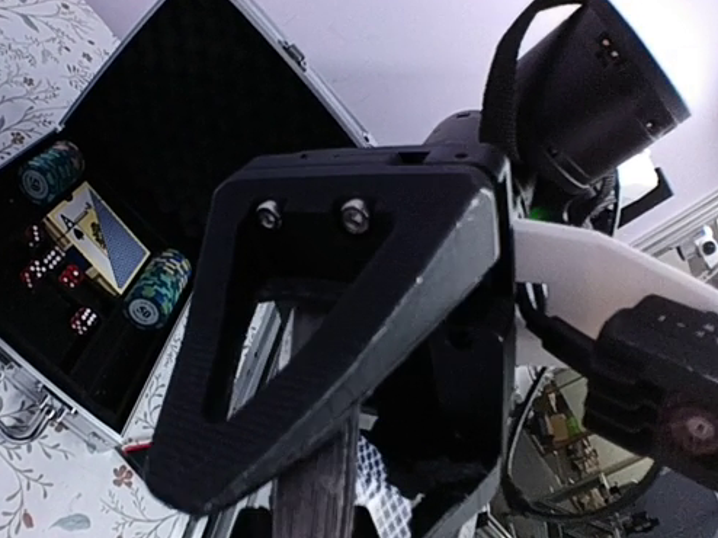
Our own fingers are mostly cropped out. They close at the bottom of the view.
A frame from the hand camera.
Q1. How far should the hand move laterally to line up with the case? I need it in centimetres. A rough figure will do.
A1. Left 8 centimetres

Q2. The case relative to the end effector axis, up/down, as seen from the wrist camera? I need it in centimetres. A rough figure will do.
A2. Up 6 centimetres

